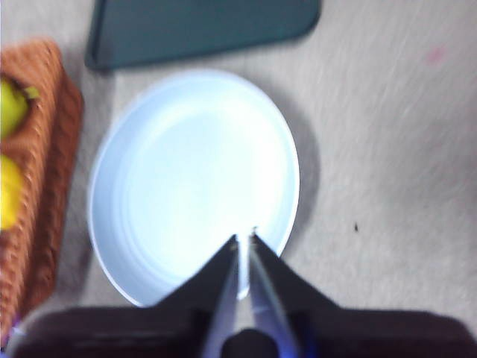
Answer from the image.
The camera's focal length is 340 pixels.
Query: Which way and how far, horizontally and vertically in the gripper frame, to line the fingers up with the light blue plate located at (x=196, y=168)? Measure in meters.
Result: 0.043 meters left, 0.028 meters down
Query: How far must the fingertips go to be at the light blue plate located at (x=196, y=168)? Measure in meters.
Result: approximately 0.185 meters
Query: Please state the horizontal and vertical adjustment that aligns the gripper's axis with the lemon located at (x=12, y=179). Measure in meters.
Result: 0.238 meters left, 0.054 meters down
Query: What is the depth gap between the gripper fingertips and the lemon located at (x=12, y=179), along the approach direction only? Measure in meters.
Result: approximately 0.218 meters
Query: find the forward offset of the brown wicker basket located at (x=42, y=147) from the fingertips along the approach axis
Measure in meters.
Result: approximately 0.187 meters
